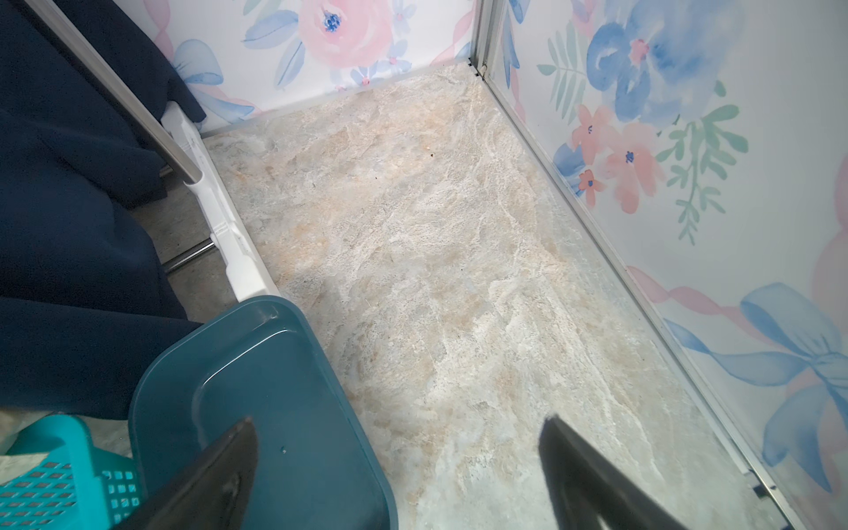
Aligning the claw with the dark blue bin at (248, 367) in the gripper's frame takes 17.2 centimetres left and 14.9 centimetres down.
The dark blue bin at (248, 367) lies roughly 29.0 centimetres from the fingertips.
